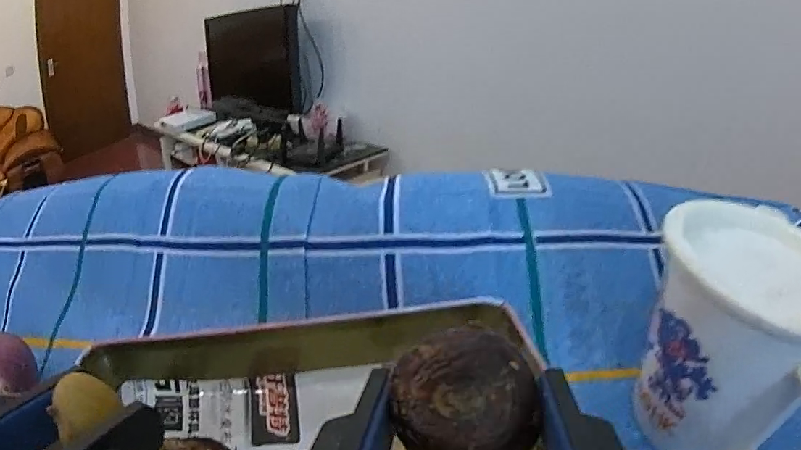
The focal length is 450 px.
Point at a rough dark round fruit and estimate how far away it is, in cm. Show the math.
Pixel: (466, 400)
Edges: (392, 425), (534, 380)
Span in pixels = √((534 - 392)² + (425 - 380)²) = 149 px
Real span ≈ 3.7 cm
Distance = focal length × real span / span in pixels = 450 × 3.7 / 149 = 11.2 cm
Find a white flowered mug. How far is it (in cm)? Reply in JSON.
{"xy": [756, 311], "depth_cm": 11.9}
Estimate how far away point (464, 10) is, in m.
1.126
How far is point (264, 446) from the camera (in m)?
0.170
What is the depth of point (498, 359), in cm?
11.1
